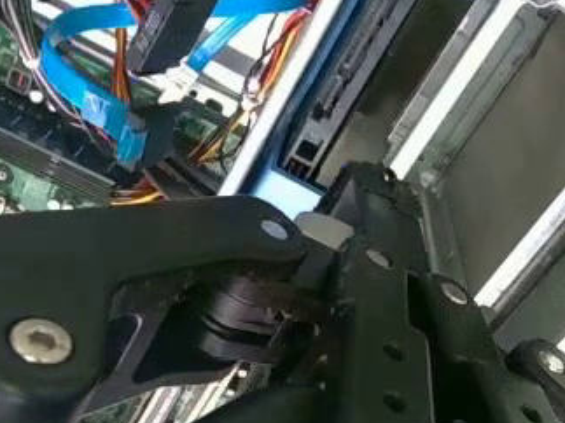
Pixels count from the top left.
Operator: Please report the distance between the lens and the point at (443, 198).
Robot: Roughly 33.5 cm.
Operator: What's the range from the camera to the point at (102, 263)?
Robot: Roughly 8.7 cm.
Operator: How much distance separates the camera from the point at (200, 320)?
Robot: Roughly 10.8 cm.
Operator: The point at (56, 280) and the point at (32, 145): which of them is farther from the lens?
Robot: The point at (32, 145).
Operator: Say how far the point at (443, 198) is from the point at (235, 186).
Robot: Roughly 15.5 cm.
Operator: How far off is the point at (235, 186) from whoever took this picture?
Robot: Roughly 21.0 cm.
